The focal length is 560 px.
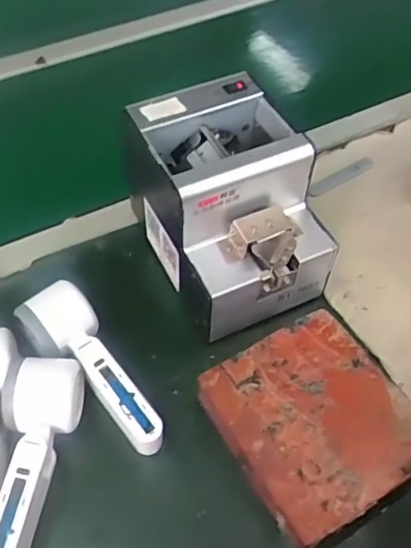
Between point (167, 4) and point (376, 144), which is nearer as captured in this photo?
point (376, 144)

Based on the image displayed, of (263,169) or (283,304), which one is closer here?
(263,169)

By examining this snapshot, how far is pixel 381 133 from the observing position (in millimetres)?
684

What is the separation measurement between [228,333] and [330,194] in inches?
8.63

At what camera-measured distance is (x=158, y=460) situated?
454 millimetres

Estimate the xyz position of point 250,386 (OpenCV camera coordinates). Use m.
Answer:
(0.035, 0.089, 0.449)

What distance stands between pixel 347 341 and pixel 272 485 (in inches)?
5.27

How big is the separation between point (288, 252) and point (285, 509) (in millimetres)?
195

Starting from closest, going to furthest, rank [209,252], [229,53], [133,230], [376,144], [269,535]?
1. [269,535]
2. [209,252]
3. [133,230]
4. [376,144]
5. [229,53]

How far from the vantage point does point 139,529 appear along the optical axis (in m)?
0.428

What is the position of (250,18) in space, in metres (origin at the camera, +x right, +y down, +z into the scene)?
(0.075, -0.425, 0.919)

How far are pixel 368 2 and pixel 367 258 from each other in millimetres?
721

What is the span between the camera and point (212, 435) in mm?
467

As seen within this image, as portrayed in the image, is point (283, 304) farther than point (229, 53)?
No

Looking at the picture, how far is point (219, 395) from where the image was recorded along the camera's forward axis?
44.3 cm

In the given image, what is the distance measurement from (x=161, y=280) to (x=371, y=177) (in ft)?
0.923

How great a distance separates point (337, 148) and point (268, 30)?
18.17 inches

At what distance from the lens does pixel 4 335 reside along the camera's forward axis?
469mm

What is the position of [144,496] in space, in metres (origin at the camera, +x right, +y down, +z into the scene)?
(-0.048, 0.172, 0.441)

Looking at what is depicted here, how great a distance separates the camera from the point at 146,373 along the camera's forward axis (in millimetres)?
495

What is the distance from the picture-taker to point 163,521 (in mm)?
433

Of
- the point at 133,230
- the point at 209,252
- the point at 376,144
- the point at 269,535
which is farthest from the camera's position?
the point at 376,144

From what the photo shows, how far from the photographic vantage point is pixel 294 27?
41.16 inches
